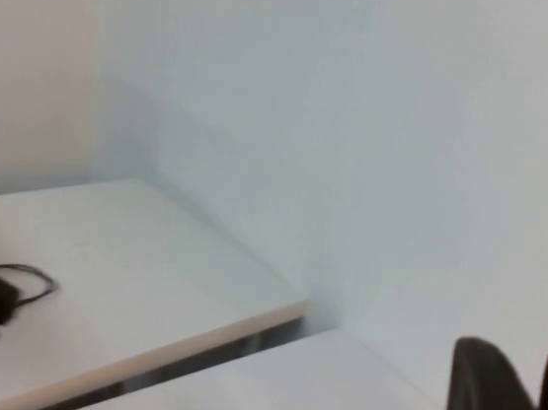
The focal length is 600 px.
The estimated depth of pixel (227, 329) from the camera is 33.7in.
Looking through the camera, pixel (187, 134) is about 44.8in away.
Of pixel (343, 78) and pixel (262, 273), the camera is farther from pixel (262, 273).
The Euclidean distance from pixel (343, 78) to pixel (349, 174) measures 5.0in.
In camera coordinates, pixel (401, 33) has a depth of 28.0in.
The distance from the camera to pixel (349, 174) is 31.9in.
